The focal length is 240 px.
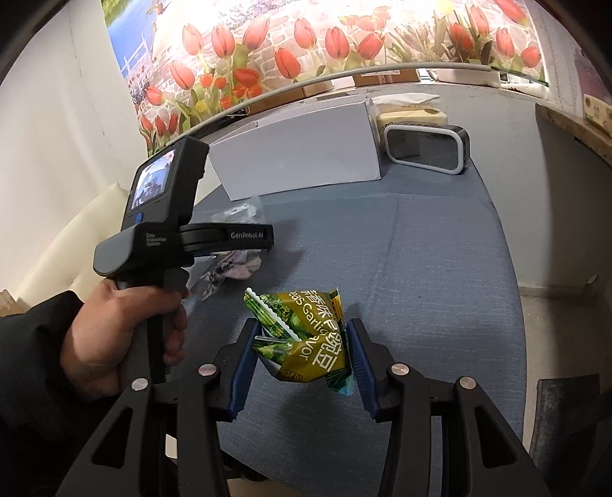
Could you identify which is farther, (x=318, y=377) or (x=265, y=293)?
(x=265, y=293)

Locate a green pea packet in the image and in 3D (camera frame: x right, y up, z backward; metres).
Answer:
(306, 340), at (0.002, -0.033, -0.097)

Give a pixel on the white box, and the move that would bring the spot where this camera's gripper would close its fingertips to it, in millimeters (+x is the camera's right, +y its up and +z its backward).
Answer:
(298, 157), offset (-6, 200, -204)

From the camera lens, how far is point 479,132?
39.1 centimetres

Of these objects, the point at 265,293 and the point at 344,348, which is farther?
the point at 265,293

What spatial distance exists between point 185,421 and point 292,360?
5.4cm

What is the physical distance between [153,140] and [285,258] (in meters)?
0.94

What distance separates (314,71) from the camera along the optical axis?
45.8 cm

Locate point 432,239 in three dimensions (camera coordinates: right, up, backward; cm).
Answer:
(12.6, 2.4, -20.3)

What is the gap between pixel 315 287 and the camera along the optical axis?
0.677 feet

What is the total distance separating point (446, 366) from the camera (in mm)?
120

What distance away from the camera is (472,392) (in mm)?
54

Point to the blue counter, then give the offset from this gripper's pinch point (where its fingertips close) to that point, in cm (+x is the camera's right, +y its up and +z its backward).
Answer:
(421,268), offset (10.1, 3.3, -5.5)

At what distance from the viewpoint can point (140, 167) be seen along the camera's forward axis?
6.90 inches

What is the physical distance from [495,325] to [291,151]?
0.34m

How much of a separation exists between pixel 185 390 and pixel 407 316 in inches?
5.90

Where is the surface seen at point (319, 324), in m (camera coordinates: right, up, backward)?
(0.008, -0.027, -0.104)

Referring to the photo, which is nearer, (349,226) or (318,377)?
(318,377)

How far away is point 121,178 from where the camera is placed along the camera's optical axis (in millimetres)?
1120

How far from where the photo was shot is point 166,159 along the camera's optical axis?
6.03 inches
